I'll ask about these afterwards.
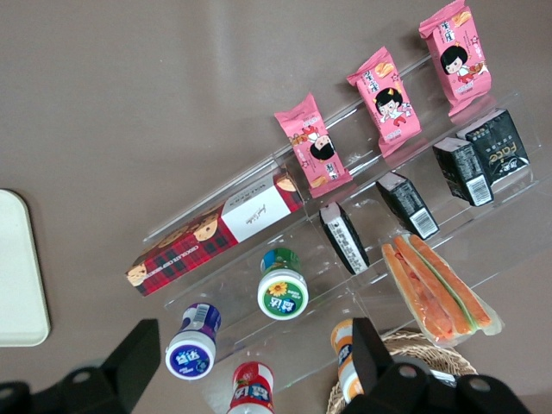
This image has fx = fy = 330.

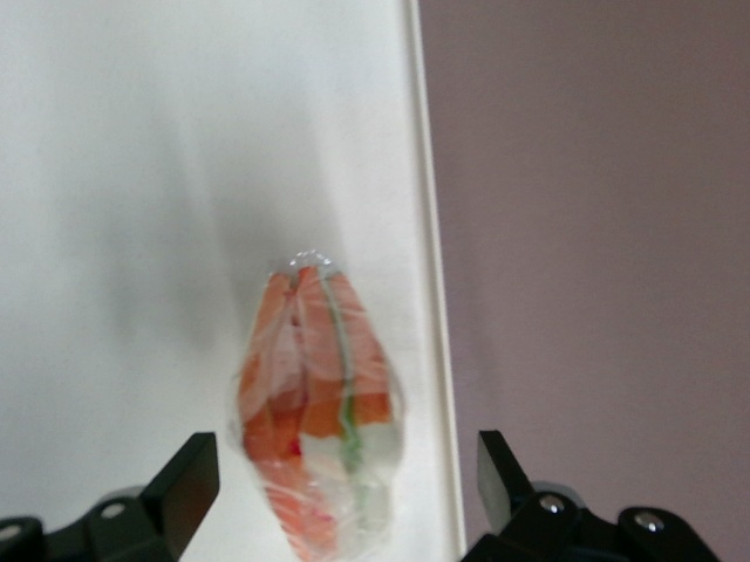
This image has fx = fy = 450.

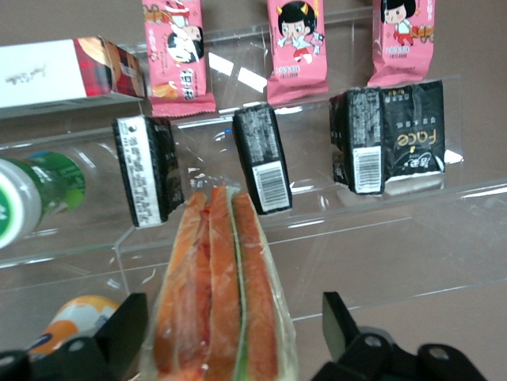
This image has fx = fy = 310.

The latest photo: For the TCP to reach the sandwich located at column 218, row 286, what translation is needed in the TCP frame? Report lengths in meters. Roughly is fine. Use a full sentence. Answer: The end effector reaches the sandwich located at column 218, row 286 with its fingertips after moving 0.01 m left, 0.01 m up and 0.02 m back.
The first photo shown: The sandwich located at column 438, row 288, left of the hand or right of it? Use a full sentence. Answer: The sandwich located at column 438, row 288 lies to the gripper's right.
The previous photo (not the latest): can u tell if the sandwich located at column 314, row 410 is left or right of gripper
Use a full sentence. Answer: For alignment with the sandwich located at column 314, row 410, the direction of travel is left.
